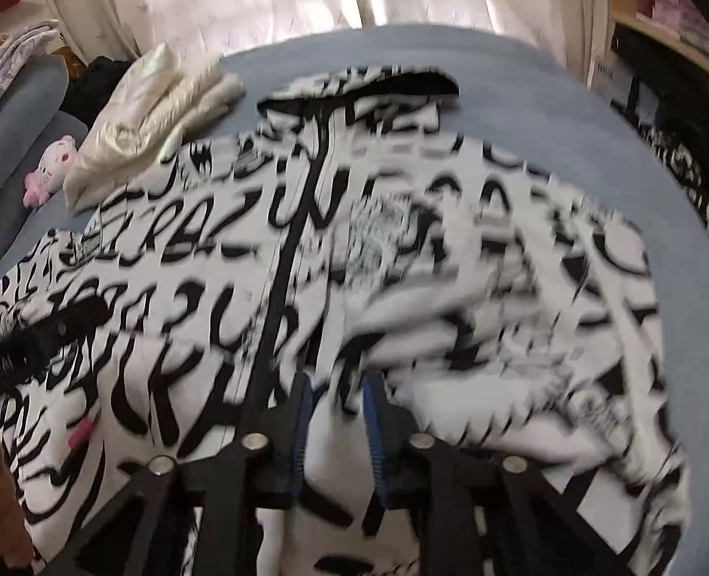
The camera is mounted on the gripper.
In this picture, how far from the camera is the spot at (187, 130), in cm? 39.0 centimeters
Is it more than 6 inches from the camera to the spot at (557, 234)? yes
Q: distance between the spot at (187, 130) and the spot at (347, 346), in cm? 43.2 centimeters
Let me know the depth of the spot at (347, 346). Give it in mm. 189 millimeters
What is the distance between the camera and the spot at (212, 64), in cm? 40.8 centimeters
